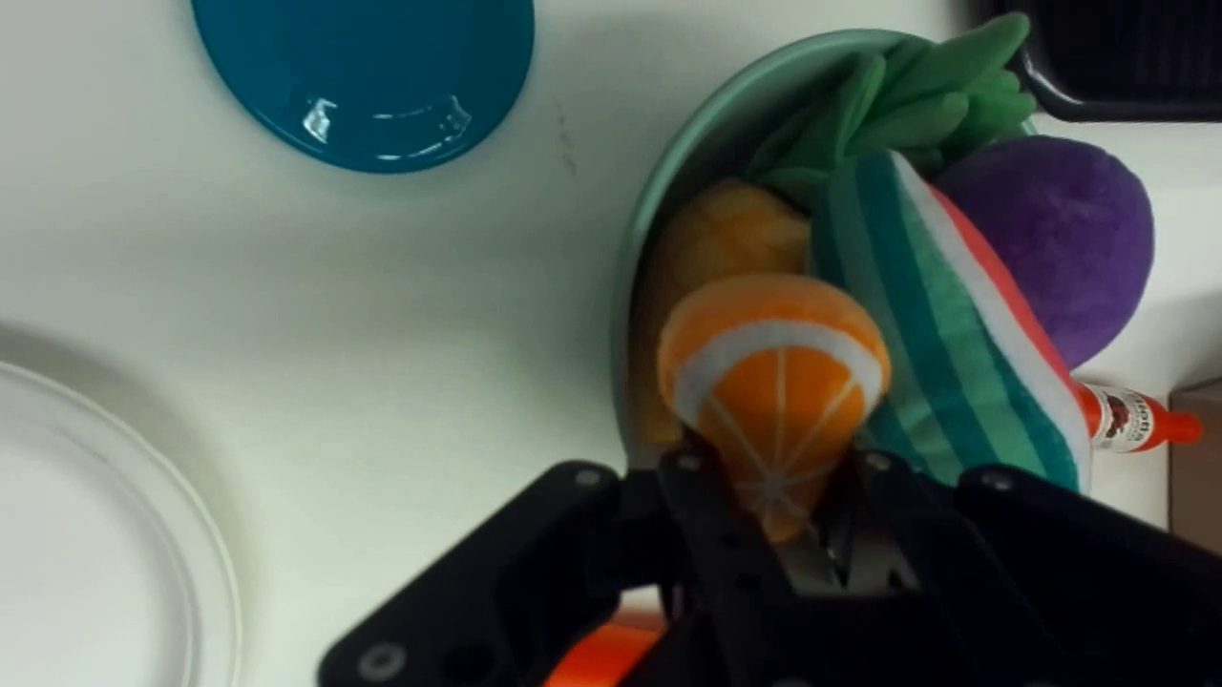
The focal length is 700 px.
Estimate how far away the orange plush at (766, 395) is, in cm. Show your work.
Real size ≈ 4.1 cm
Opposite edges: (707, 442), (869, 316)
Apparent size = √((869 − 707)² + (442 − 316)²) = 205 px
Distance = focal length × real size ÷ apparent size = 700 × 4.1 ÷ 205 = 14.0 cm
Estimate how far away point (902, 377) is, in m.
0.154
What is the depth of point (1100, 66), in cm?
31.2
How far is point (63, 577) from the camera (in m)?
0.205
